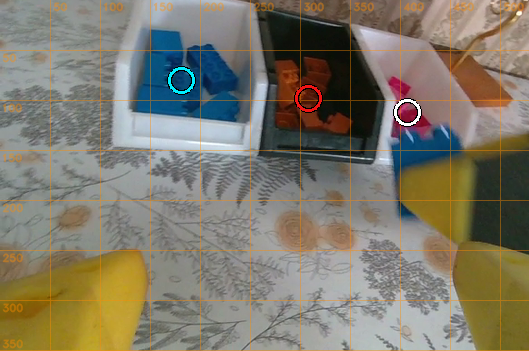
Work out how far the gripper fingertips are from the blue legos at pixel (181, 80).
300 mm

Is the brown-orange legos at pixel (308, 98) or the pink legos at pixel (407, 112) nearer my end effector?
the brown-orange legos

